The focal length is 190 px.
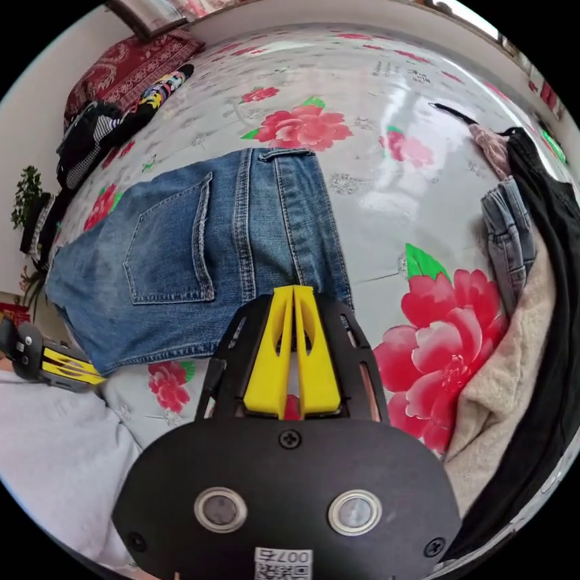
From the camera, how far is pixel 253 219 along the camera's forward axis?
0.19 m

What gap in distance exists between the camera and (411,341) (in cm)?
16.8

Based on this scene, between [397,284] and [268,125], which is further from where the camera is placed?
[268,125]

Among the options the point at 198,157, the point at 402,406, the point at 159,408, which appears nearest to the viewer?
the point at 402,406

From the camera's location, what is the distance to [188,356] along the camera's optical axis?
18.5 centimetres

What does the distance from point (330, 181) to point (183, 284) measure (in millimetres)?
219

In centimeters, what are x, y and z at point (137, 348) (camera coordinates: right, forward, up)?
(-20.0, 19.4, -7.5)

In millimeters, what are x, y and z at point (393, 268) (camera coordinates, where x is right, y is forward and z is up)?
(109, 184, 23)

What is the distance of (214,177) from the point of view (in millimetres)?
214

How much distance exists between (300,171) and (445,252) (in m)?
0.20

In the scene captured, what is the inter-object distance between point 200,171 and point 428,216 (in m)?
0.31

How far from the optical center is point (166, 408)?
0.675 ft

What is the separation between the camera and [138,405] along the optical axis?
216 mm

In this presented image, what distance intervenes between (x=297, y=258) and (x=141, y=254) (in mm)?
226

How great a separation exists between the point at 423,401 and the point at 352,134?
1.187 feet

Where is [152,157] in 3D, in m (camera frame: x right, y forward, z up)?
(-0.333, 0.324, 0.327)

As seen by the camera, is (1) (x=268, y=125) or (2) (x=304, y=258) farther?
(1) (x=268, y=125)

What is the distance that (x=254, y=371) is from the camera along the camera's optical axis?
7.0cm

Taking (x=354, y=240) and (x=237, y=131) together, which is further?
(x=237, y=131)

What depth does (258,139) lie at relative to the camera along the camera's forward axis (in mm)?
254

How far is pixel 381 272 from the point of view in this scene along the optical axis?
0.610 feet

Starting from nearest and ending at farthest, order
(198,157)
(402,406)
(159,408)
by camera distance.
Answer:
(402,406) → (159,408) → (198,157)

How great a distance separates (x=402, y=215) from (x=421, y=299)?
0.323 ft
